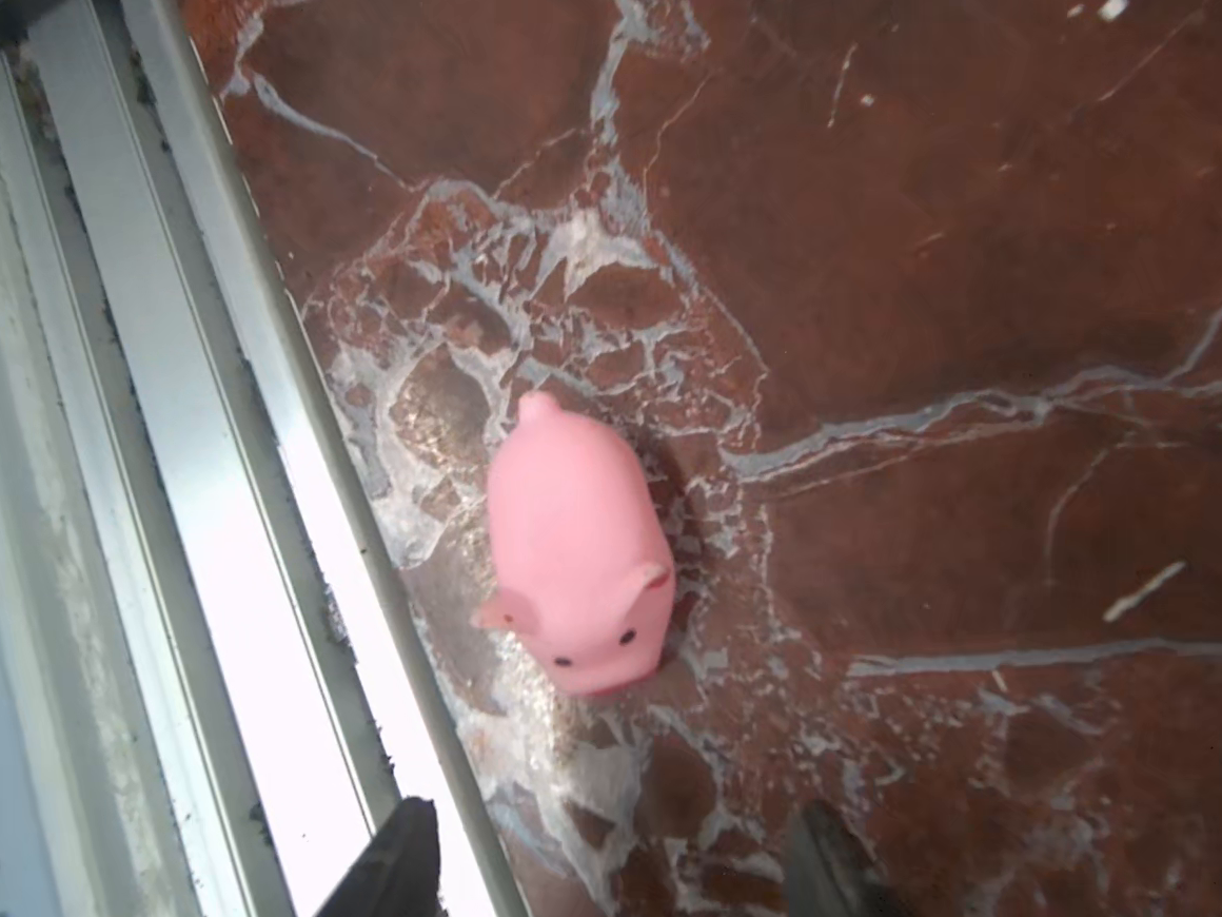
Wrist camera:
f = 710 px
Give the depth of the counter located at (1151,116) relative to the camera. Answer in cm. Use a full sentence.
The z-distance from the camera to the counter located at (1151,116) is 13.5cm.
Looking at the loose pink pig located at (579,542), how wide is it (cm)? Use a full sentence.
For the loose pink pig located at (579,542), the width is 3.2cm.
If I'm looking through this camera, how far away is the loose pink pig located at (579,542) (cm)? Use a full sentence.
The depth of the loose pink pig located at (579,542) is 11.8cm.
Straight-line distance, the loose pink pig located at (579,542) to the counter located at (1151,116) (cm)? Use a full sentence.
Taking depth into account, the loose pink pig located at (579,542) and the counter located at (1151,116) are 13.2cm apart.
